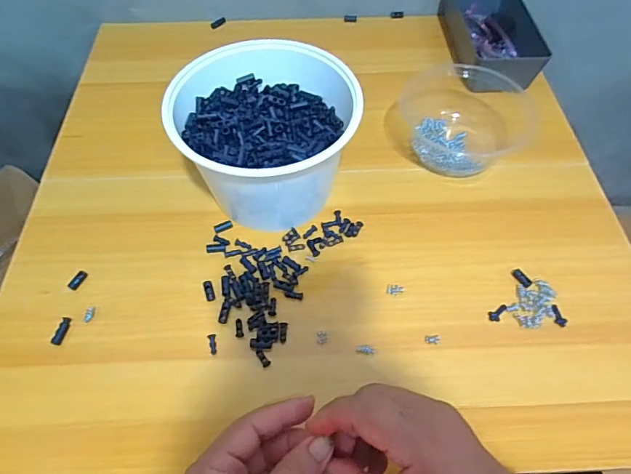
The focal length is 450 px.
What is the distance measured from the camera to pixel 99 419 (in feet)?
1.119

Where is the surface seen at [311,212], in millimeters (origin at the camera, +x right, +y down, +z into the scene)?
(-4, -24, 445)

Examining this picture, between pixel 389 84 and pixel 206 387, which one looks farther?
pixel 389 84

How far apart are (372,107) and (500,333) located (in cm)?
30.8

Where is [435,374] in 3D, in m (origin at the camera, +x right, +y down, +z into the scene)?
(0.098, 0.113, 0.367)

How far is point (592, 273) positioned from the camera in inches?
16.40

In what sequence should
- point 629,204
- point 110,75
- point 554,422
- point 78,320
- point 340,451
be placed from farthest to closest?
point 629,204 > point 110,75 > point 78,320 > point 554,422 > point 340,451

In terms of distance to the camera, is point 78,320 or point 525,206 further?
point 525,206

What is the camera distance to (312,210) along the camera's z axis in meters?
0.445

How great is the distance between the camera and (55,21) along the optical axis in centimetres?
62.9

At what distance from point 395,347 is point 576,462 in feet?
0.499

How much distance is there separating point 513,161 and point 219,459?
416mm

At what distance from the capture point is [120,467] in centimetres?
32.4

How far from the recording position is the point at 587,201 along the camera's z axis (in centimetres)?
46.3

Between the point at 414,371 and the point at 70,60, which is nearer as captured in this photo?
the point at 414,371

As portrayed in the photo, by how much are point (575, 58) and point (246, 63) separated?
59.9 cm

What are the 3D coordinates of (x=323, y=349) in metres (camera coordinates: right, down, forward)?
(0.007, 0.095, 0.378)

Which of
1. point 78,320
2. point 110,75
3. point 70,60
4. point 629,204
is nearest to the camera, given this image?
point 78,320

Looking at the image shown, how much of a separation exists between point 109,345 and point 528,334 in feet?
1.171

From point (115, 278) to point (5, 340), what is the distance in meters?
0.099

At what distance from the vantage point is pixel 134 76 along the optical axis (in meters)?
0.576

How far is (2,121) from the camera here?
0.754 m

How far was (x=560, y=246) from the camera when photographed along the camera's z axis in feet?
1.437
